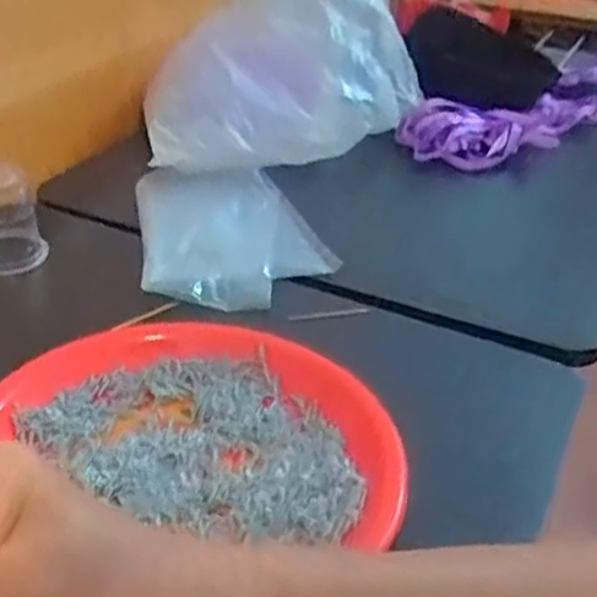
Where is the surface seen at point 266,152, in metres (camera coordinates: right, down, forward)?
(-0.030, -0.133, 0.747)

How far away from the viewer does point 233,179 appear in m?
0.729

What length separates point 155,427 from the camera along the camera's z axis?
456 millimetres

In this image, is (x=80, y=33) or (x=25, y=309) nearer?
(x=25, y=309)

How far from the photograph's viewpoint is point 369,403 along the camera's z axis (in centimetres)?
46.4

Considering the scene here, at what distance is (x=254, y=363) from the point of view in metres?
0.498

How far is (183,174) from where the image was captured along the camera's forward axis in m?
0.712

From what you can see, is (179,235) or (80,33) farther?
(80,33)

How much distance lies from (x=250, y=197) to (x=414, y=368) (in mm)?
247

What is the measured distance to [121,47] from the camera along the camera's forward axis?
78.8 cm

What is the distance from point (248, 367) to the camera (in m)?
0.498

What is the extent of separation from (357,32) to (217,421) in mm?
489

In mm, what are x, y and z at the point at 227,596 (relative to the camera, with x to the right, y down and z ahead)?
(-22, 94, 246)

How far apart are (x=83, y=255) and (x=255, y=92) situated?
223mm

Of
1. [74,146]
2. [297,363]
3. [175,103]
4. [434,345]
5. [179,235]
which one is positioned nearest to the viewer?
[297,363]

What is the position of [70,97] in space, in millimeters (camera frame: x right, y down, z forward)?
(-246, -216, 869)

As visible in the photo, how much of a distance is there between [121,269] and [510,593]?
447 mm

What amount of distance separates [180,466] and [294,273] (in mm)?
230

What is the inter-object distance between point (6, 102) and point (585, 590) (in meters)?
0.792

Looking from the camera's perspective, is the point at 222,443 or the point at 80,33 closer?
the point at 222,443

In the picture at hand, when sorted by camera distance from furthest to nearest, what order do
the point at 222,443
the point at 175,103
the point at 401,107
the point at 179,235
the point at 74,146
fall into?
the point at 74,146 > the point at 401,107 > the point at 175,103 > the point at 179,235 > the point at 222,443

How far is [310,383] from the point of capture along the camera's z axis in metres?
0.487

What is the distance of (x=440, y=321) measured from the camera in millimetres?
586
